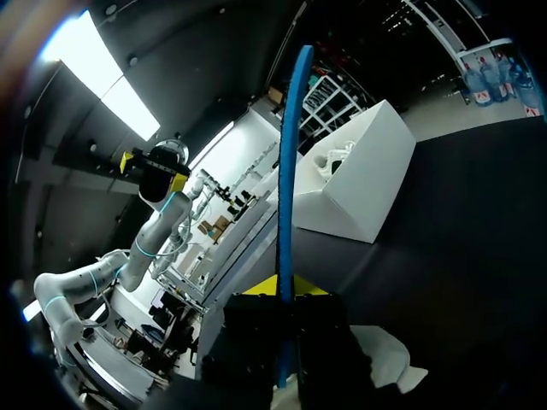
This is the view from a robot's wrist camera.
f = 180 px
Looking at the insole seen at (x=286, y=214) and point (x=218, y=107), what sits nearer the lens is the insole seen at (x=286, y=214).
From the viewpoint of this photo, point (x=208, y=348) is 0.46 m away.
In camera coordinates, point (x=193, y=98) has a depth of 3.12 m.
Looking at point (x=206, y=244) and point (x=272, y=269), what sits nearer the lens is point (x=272, y=269).
